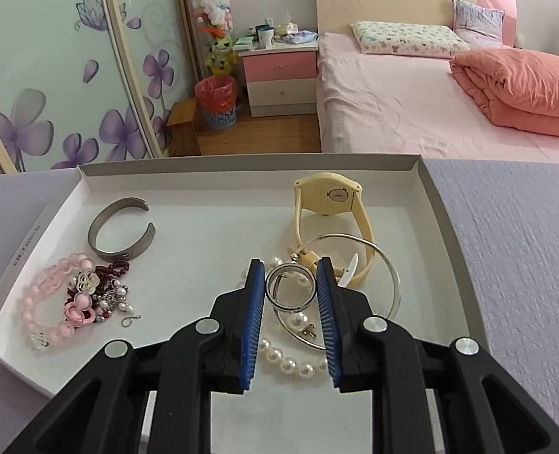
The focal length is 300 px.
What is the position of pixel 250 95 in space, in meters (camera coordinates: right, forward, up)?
(-0.185, 1.759, 0.815)

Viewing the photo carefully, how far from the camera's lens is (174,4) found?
147.6 cm

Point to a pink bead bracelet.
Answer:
(46, 305)

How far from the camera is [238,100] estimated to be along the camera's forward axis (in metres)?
1.913

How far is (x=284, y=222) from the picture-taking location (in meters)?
0.230

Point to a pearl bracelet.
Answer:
(292, 362)

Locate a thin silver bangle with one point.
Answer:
[386, 266]

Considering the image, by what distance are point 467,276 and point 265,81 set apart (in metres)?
1.800

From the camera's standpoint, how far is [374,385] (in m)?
0.070

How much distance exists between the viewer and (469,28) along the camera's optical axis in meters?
1.352

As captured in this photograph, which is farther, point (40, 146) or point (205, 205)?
point (40, 146)

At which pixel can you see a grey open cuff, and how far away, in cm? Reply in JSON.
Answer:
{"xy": [121, 234], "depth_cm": 23.6}

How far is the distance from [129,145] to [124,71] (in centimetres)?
36.3

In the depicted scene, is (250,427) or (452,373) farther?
(250,427)

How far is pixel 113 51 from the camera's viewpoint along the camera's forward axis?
1049 mm

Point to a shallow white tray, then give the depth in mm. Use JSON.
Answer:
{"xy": [213, 177], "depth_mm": 254}

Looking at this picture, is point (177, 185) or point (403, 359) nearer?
point (403, 359)

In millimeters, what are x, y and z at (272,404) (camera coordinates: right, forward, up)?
(-5, 142, -95)

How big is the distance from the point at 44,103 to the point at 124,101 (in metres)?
0.511

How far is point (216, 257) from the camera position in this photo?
0.699ft

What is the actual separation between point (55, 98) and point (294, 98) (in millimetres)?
1364

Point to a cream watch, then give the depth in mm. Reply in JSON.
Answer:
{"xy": [331, 197], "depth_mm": 207}

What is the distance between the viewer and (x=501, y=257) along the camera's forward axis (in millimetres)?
183
